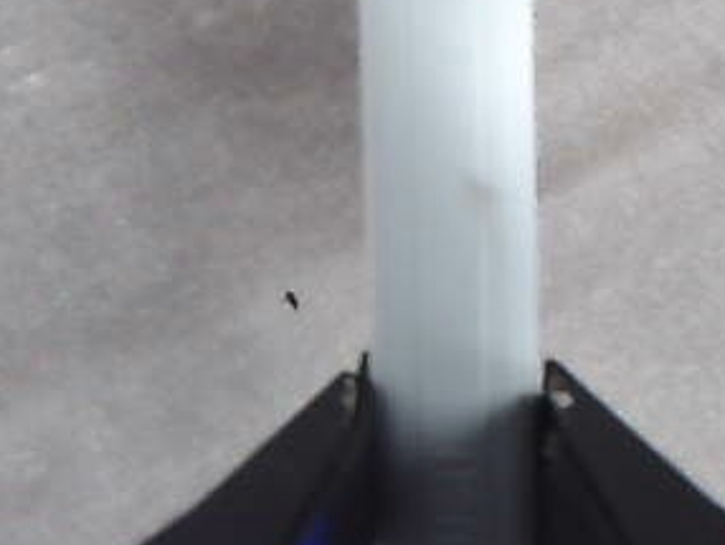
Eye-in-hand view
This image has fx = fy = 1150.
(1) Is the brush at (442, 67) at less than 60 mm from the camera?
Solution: Nope
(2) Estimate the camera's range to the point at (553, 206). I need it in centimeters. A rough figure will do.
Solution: About 32 cm
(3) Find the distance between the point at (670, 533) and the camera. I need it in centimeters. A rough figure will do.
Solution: About 9 cm
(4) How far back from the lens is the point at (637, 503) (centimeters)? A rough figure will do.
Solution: About 10 cm
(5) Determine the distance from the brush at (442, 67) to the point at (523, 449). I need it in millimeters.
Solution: About 40 mm
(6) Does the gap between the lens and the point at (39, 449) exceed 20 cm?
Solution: Yep
